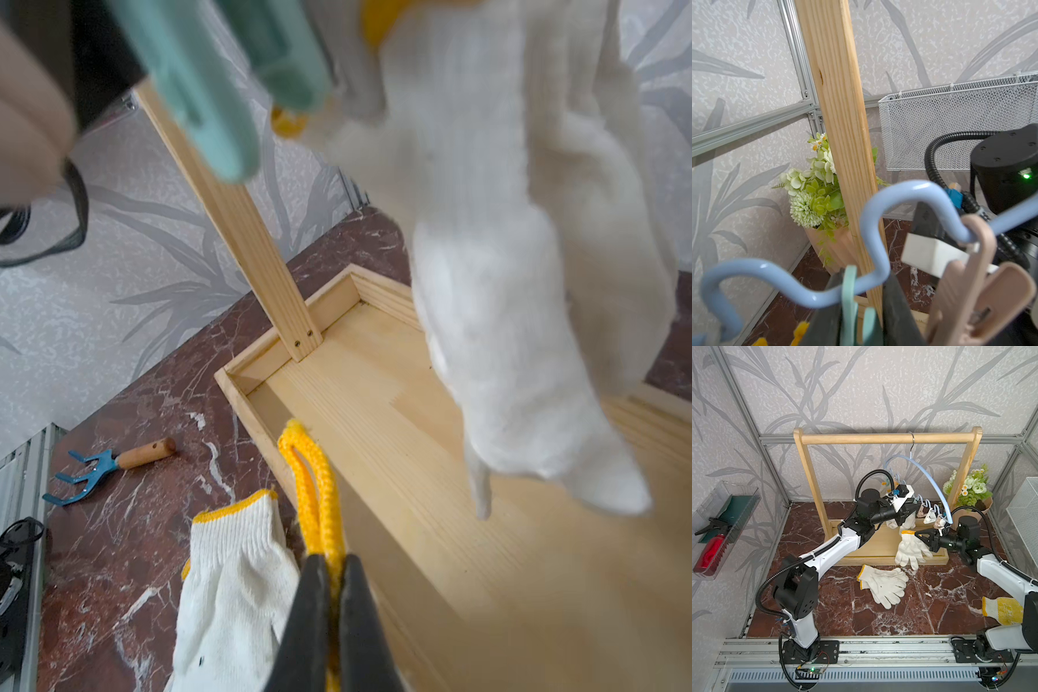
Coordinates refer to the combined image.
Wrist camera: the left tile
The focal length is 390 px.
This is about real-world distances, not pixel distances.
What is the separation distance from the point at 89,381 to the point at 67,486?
0.705 feet

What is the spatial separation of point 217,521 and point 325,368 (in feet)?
0.684

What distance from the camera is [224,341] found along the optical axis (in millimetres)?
642

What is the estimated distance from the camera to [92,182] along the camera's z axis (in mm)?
600

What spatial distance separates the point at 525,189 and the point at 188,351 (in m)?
0.671

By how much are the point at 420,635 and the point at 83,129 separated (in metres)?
0.312

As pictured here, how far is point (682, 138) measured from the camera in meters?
0.369

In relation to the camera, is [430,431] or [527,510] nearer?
[527,510]

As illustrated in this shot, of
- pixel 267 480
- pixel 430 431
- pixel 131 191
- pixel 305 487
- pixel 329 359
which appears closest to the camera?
pixel 305 487

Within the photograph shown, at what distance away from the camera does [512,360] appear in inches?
3.82

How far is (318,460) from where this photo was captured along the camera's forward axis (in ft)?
0.356

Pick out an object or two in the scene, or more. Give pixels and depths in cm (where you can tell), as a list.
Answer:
- mint-green clip [197, 78]
- white glove [508, 240]: 8.4 cm

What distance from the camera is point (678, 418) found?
0.258m

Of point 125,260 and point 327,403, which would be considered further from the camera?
point 125,260

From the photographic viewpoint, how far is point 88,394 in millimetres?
702

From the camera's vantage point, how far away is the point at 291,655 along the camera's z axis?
0.065 meters

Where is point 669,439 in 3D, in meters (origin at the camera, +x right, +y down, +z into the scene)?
(0.217, 0.059, 0.272)

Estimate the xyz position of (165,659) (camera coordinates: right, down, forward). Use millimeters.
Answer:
(-155, 251, 325)
